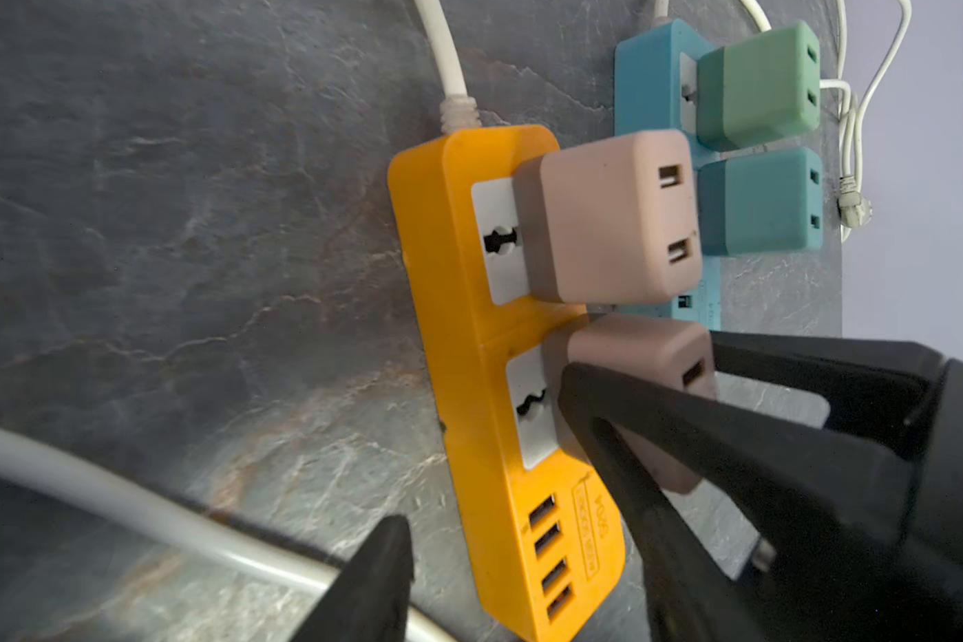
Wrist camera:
Suppose a radar at the camera lens pinged once. Would the echo off the green plug at (758,86) arrive after the echo off the orange strip?
yes

If the arm drove the camera straight at either of the orange strip or the teal plug at (758,204) at the same speed, which would leave less time to stop before impact?
the orange strip

If the green plug at (758,86) rolls and bumps the orange strip, does the orange strip get pushed left or right as the camera sees it?
left

If you number the objects in this photo along a horizontal line so that the green plug at (758,86) gets a smaller number than the orange strip, do you start counting from the left or right?
right

Pushing a blind up over this picture from the bottom, which disappears first: the green plug at (758,86) or the orange strip?
the orange strip

